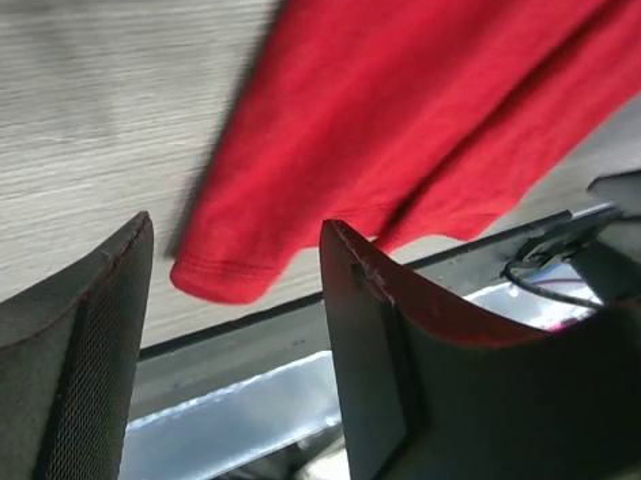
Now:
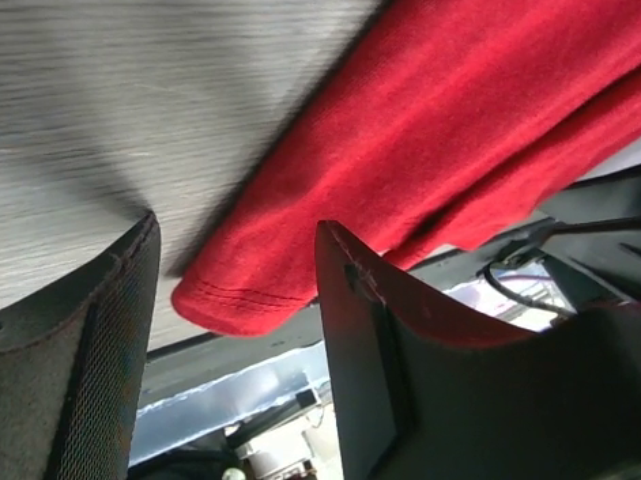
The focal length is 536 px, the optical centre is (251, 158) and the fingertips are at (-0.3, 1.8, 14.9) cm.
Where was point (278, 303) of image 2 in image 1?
[254, 273]
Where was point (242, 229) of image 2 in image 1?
[212, 205]
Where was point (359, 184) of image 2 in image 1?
[304, 164]
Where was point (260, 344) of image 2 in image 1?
[282, 341]
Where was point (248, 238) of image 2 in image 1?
[218, 213]
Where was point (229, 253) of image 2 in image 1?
[205, 227]
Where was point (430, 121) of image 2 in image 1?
[351, 108]
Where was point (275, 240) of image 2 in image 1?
[243, 215]
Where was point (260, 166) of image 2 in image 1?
[217, 152]
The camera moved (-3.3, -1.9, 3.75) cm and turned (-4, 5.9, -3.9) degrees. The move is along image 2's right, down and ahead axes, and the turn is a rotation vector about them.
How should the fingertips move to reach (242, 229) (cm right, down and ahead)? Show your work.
Same point in image 1: (212, 205)
Lens distortion: small
With the camera's turn undone = (212, 205) rotated by (4, -5.9, 3.9) degrees = (154, 163)
Shift in x = 154 − 242 = -88 px
Pixels from centre = 154 − 251 = -97 px
Depth = (focal length × move right − pixels from centre × move ahead) ÷ shift = (536 × (-3.3) − (-97) × 3.75) ÷ (-88) = (-1768.8 − (-363.75)) ÷ (-88) = -1405.05 ÷ (-88) = 16.0 cm
Right of the camera = (x − centre x) × depth ÷ focal length = (242 − 251) × 16.0 ÷ 536 = -0.3 cm
Down from the camera = (y − centre y) × depth ÷ focal length = (229 − 158) × 16.0 ÷ 536 = 2.1 cm
From the fingertips = (right, down, depth) − fingertips = (-0.3, 2.1, 16.0) − (-0.3, 1.8, 14.9) = (0.0, 0.3, 1.1) cm
Between the fingers? maybe
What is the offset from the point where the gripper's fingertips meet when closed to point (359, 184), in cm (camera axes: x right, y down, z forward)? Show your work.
Same point in image 1: (304, 164)
Lens distortion: small
With the camera's turn undone = (304, 164) rotated by (4, -5.9, 3.9) degrees = (249, 128)
Shift in x = 249 − 359 = -110 px
Pixels from centre = 249 − 251 = -2 px
Depth = (focal length × move right − pixels from centre × move ahead) ÷ shift = (536 × (-3.3) − (-2) × 3.75) ÷ (-110) = (-1768.8 − (-7.5)) ÷ (-110) = -1761.3 ÷ (-110) = 16.0 cm
Right of the camera = (x − centre x) × depth ÷ focal length = (359 − 251) × 16.0 ÷ 536 = 3.2 cm
Down from the camera = (y − centre y) × depth ÷ focal length = (184 − 158) × 16.0 ÷ 536 = 0.8 cm
From the fingertips = (right, down, depth) − fingertips = (3.2, 0.8, 16.0) − (-0.3, 1.8, 14.9) = (3.5, -1.0, 1.1) cm
Between the fingers? maybe
